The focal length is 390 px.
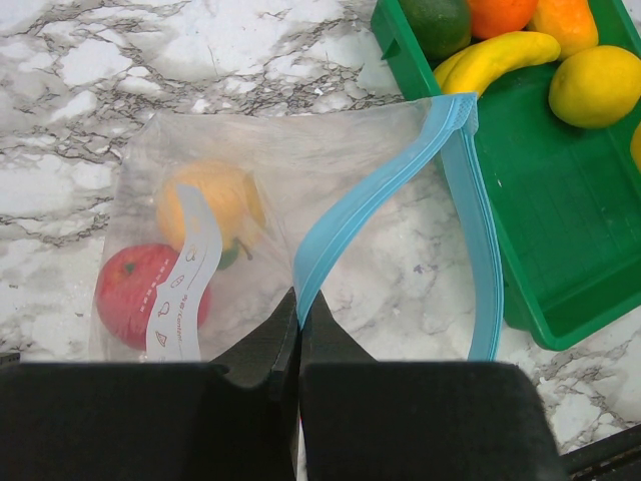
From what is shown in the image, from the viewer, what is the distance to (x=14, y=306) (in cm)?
30.5

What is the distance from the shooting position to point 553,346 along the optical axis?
32.3cm

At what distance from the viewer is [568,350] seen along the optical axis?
15.56 inches

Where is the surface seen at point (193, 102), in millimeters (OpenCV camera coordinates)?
(-118, -130, 355)

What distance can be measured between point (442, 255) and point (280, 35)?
266 mm

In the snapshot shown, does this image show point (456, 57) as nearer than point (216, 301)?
No

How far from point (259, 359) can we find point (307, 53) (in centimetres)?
37.0

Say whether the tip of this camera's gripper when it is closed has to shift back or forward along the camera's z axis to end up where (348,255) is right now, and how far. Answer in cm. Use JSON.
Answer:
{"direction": "forward", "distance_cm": 21.5}

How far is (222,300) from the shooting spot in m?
0.33

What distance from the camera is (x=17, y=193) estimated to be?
0.32 meters

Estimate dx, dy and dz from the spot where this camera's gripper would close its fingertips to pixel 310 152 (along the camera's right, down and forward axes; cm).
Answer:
(-0.5, -10.5, 21.8)

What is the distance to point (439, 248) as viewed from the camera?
0.38 meters

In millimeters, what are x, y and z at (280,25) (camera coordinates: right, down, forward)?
(-42, -216, 383)

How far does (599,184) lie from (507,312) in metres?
0.19

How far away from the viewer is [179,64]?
357 mm

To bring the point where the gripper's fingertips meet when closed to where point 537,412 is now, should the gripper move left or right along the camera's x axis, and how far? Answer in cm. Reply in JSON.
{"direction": "right", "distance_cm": 2.4}

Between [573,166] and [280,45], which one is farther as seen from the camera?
[573,166]

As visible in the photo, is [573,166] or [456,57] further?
[573,166]

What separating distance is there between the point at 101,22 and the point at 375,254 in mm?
325

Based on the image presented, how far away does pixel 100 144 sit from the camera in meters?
0.34

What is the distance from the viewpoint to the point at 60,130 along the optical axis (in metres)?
0.33

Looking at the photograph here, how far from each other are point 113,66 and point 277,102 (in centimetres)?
14.8

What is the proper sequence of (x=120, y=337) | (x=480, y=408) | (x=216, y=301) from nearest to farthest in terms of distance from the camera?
(x=480, y=408), (x=120, y=337), (x=216, y=301)

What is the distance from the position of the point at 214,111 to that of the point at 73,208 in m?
0.15

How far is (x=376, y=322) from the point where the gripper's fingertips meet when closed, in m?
0.22

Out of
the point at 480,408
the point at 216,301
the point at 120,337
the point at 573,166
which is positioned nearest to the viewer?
the point at 480,408

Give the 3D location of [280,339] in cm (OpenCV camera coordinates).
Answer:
(-1.0, 2.2, 9.3)
